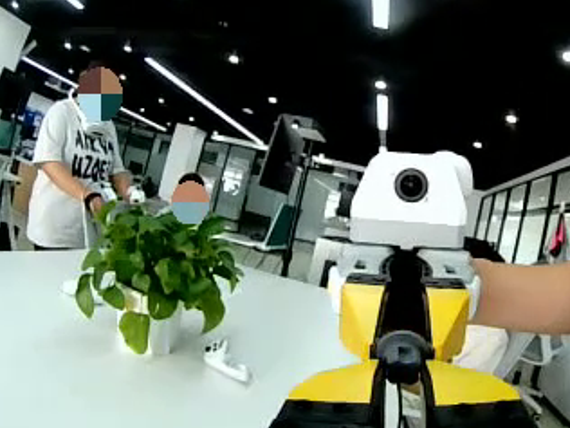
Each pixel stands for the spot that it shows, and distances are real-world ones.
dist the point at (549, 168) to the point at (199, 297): 14.9ft
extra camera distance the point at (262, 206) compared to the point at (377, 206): 18.1ft
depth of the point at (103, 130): 5.2ft
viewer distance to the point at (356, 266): 0.7ft
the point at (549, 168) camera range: 12.3ft
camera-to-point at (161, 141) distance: 20.8ft
